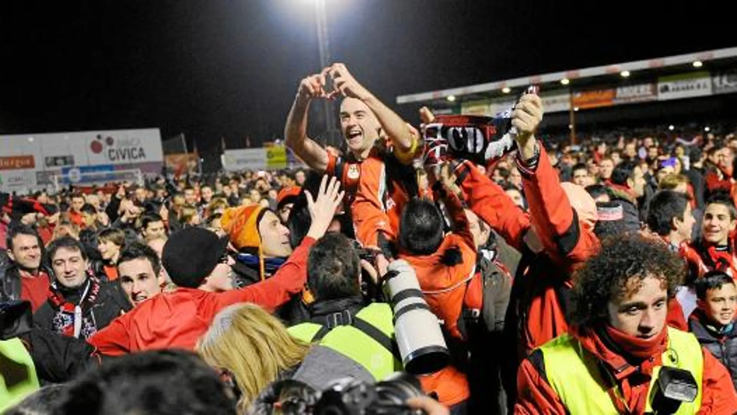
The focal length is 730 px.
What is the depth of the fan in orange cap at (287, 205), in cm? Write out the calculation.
Opposite edges: (299, 186), (282, 222)
Physical size ≈ 29.3 cm
Apparent size = √((299 - 282)² + (222 - 186)²) = 40 px
Distance from the camera = focal length · physical size / apparent size = 730 · 29.3 / 40 = 534.7 cm
